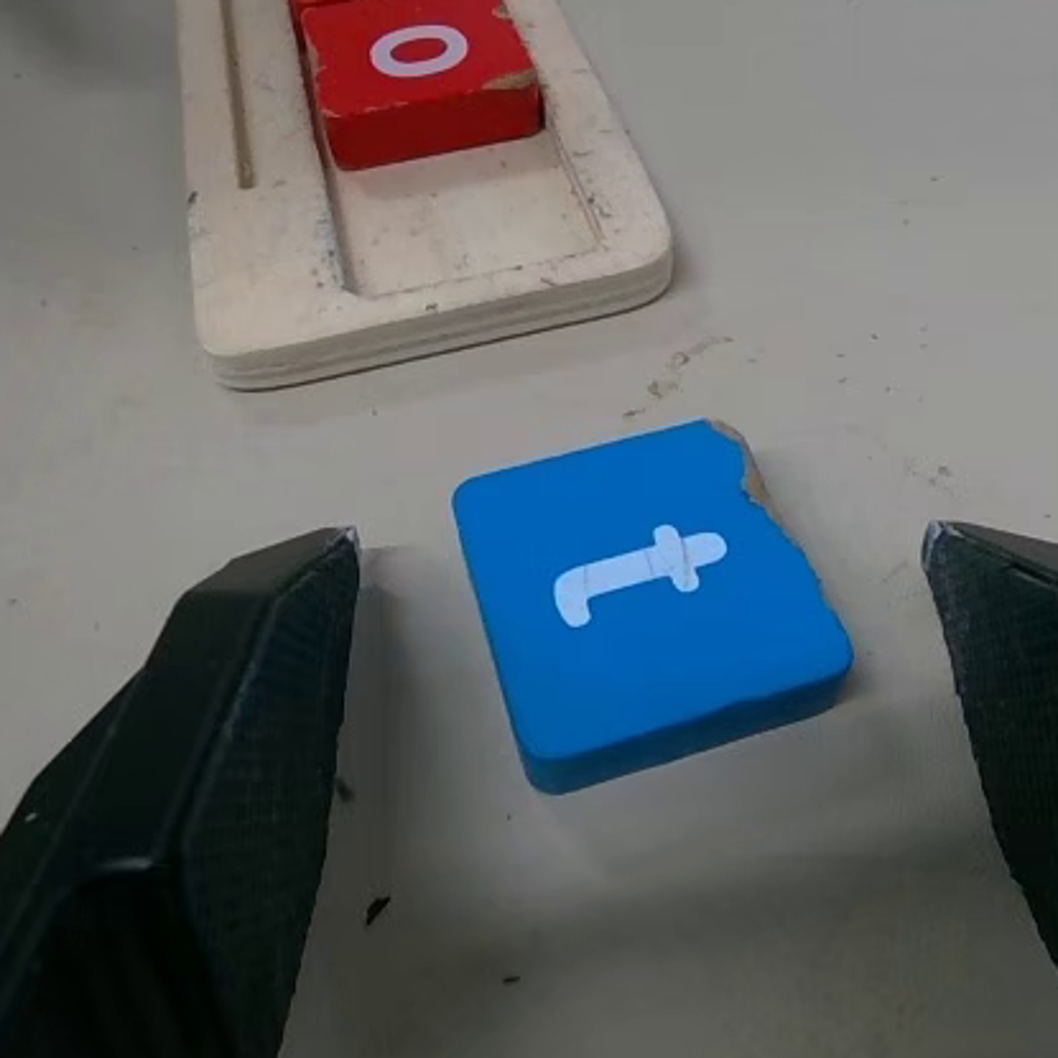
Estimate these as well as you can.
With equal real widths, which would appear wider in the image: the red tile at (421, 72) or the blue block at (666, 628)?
the blue block

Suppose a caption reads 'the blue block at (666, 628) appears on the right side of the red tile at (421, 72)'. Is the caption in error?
no

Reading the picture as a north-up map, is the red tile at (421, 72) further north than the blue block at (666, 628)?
yes

